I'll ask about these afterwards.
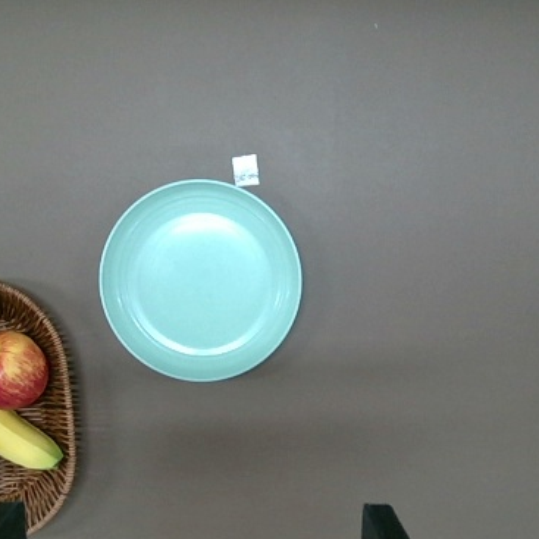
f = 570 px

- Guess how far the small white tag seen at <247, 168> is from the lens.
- About 56.4 cm.
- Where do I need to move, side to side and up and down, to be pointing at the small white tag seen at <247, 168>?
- Right: 2.5 cm and up: 15.7 cm.
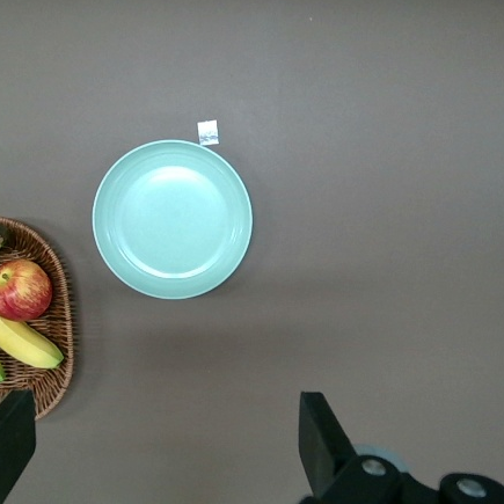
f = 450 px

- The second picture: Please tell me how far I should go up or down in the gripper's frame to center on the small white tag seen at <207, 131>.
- Up: 15.1 cm.
